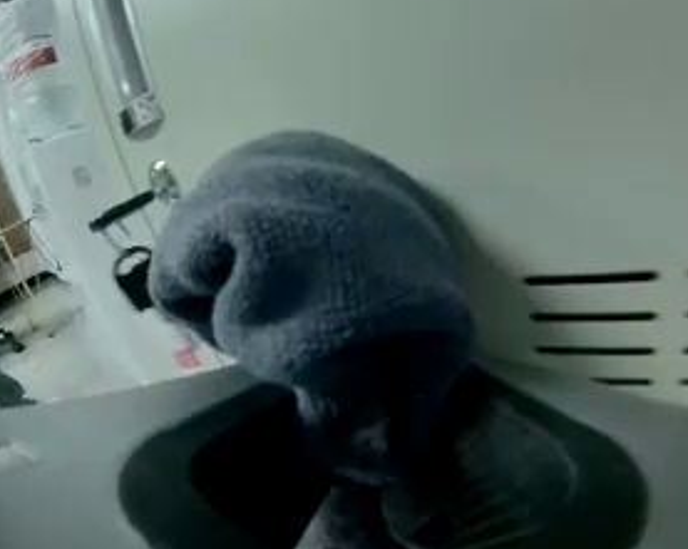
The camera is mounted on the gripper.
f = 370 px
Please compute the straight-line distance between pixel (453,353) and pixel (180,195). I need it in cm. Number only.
12.8
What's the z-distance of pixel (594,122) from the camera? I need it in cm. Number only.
5.6
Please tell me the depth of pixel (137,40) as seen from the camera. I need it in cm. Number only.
12.0
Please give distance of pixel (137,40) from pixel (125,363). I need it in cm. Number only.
133.1
